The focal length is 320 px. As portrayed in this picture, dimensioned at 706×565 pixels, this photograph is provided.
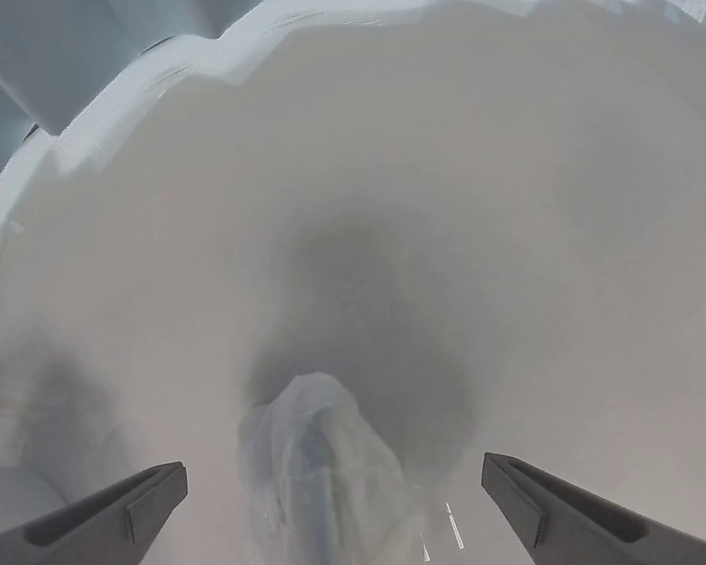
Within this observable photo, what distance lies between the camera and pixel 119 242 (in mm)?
238

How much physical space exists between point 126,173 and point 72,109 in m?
0.133

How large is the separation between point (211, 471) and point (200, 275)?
130 mm

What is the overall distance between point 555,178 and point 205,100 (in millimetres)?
332

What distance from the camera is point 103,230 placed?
9.78 inches

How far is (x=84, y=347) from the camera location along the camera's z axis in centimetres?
20.4

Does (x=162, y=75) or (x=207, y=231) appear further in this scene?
(x=162, y=75)

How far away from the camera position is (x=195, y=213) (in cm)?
23.5

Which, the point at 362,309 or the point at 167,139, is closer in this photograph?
the point at 362,309

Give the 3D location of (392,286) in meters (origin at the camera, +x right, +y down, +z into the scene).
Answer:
(0.023, 0.002, 0.189)

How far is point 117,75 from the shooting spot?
30.3 cm

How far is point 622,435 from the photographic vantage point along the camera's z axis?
13.7 centimetres

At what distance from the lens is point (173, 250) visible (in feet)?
0.735

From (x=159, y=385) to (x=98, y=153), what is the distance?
1.004 ft

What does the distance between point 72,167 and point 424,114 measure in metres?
0.408

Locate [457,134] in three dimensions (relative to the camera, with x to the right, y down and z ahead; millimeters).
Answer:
(79, -112, 229)

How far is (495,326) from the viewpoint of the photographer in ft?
0.565

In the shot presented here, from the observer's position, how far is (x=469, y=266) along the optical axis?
188 millimetres

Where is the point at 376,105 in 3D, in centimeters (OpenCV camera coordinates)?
(2.0, -14.7, 25.2)

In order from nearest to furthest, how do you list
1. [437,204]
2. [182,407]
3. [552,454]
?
[552,454], [182,407], [437,204]

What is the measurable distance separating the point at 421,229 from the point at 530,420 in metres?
0.128

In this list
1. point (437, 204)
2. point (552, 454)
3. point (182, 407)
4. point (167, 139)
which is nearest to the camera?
point (552, 454)

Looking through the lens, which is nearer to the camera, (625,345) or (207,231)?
(625,345)
